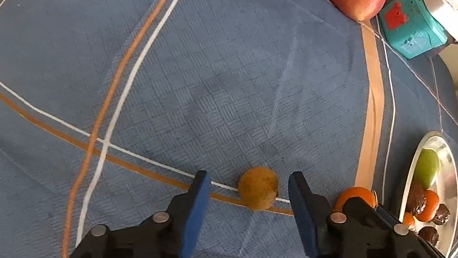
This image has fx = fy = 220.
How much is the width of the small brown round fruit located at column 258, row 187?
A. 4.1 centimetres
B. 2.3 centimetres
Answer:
B
